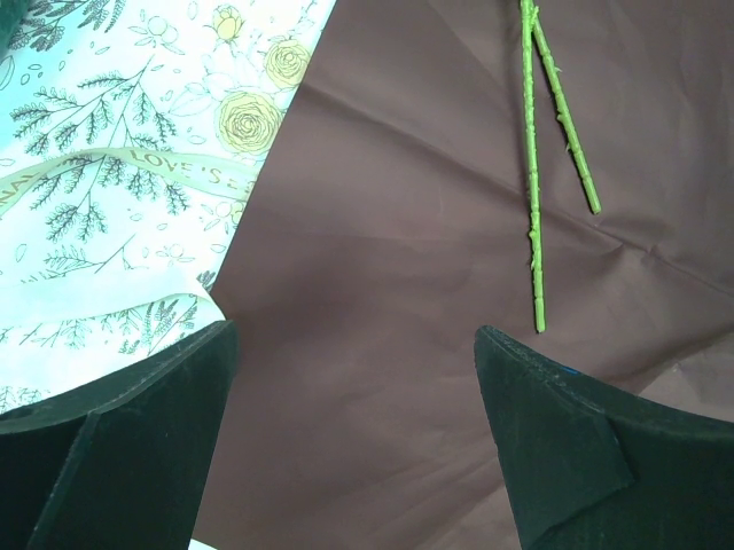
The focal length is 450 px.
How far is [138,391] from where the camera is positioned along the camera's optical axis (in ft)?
0.285

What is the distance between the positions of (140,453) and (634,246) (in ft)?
0.971

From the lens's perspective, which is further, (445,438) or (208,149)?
(445,438)

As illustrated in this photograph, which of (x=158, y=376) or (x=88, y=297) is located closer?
(x=158, y=376)

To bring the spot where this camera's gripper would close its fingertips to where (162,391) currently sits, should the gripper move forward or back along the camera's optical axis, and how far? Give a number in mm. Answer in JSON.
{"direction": "back", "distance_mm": 54}

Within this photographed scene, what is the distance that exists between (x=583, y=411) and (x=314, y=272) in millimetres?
202

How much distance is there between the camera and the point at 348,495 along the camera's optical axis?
0.932ft

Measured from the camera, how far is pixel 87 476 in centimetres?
6.9

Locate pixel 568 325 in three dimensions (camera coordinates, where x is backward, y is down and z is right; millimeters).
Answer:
(-283, 30, 133)

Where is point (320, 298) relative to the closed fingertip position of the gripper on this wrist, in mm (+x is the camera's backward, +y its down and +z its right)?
(-121, -6, -21)

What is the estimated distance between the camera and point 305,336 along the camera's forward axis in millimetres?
272

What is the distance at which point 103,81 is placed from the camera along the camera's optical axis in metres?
0.249

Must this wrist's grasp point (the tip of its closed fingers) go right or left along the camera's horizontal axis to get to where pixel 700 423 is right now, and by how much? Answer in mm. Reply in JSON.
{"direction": "right", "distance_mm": 56}

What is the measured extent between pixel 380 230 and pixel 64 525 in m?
0.219

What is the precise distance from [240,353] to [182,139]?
0.422ft

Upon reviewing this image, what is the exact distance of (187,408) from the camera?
4.27 inches

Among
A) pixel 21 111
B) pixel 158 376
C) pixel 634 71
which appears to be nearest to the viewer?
pixel 158 376

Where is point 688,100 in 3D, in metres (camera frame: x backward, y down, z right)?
(-0.273, -0.110, 0.203)

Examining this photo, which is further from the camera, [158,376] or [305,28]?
[305,28]

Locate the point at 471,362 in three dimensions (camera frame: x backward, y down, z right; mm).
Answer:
(-281, 52, 71)

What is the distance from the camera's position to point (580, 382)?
9.4 cm

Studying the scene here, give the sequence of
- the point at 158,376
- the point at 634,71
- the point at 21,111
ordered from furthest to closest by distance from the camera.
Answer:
the point at 634,71, the point at 21,111, the point at 158,376

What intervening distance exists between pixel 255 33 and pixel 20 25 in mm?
126

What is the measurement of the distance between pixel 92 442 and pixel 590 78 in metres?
0.305

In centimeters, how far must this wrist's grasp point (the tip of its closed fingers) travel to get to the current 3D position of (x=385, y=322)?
12.7

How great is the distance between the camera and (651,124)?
27.3 centimetres

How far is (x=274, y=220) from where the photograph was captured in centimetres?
26.3
